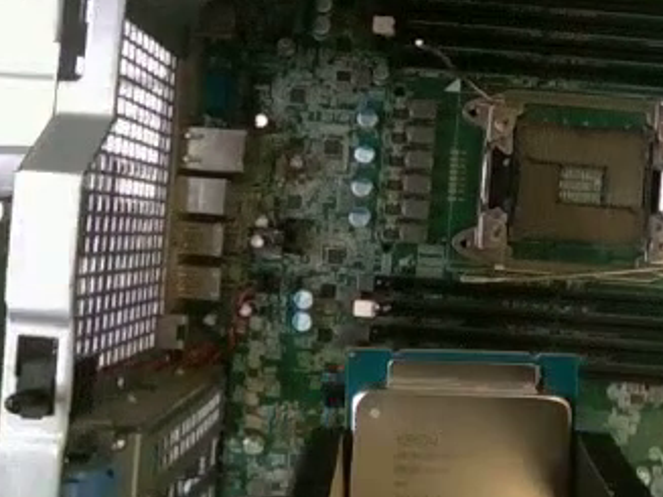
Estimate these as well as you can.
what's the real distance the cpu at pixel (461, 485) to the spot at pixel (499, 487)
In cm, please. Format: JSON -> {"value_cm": 0.7}
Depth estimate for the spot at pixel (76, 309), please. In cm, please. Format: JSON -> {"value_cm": 20.2}
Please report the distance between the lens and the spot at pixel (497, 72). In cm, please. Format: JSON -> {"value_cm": 33.5}
